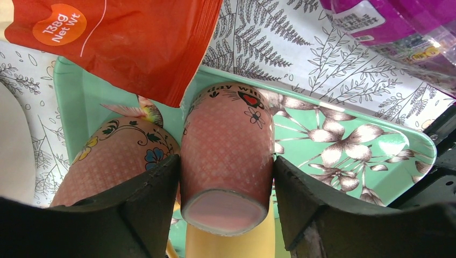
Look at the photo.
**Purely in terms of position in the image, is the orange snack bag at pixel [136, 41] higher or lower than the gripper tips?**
In the image, the orange snack bag at pixel [136, 41] appears higher than the gripper tips.

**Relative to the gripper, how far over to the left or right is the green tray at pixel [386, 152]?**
Estimate: 0.145 meters to the right.

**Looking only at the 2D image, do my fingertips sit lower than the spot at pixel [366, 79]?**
Yes.

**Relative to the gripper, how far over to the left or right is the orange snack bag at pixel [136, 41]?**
Estimate: 0.049 meters to the left.

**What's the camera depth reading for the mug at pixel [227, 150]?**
Approximately 0.124 meters.

